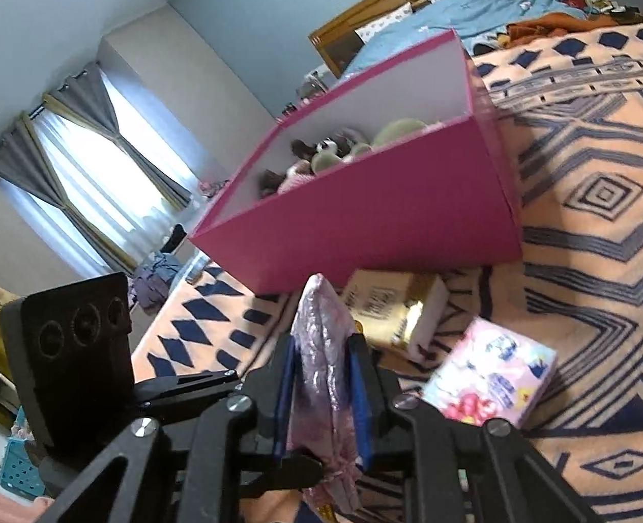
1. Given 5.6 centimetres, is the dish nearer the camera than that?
Dish not visible
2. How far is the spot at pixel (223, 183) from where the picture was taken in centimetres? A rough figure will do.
271
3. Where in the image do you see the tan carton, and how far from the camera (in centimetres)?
(381, 301), 20 centimetres
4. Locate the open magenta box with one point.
(381, 220)
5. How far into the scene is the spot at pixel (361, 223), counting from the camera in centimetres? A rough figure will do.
20
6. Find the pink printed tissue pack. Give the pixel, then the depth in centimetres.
(493, 378), 12 centimetres
